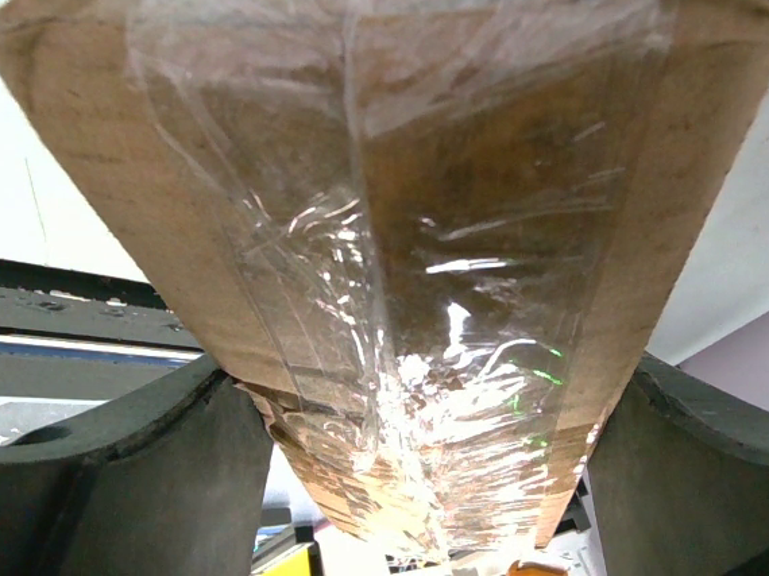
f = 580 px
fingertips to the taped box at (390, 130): 4 in
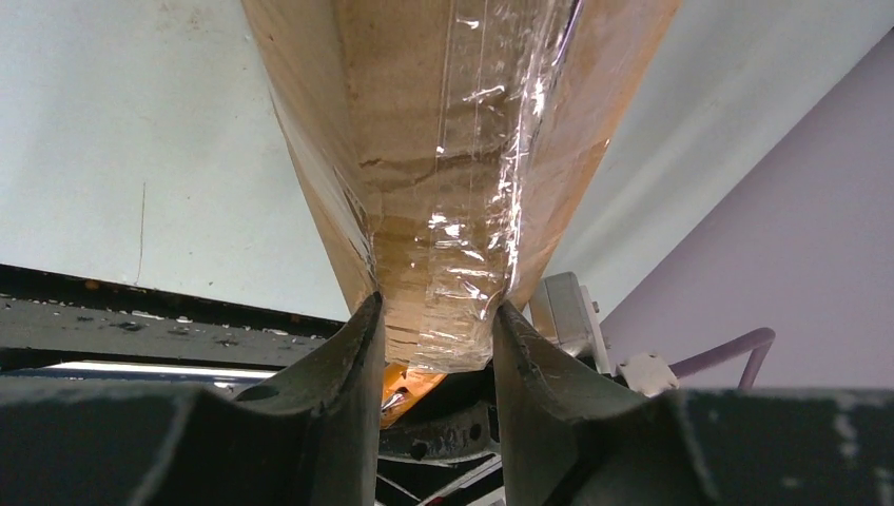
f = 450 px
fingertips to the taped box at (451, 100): 3 in
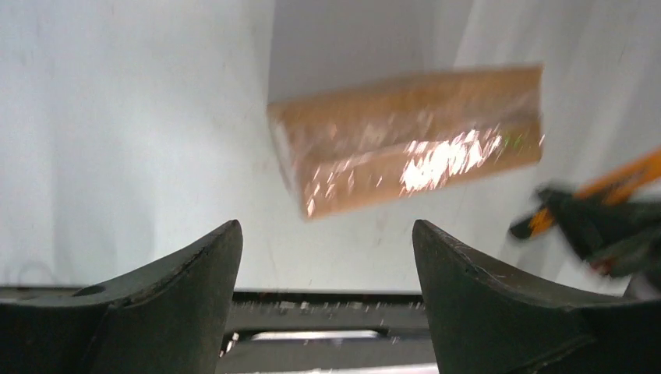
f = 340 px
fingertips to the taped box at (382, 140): 4 in
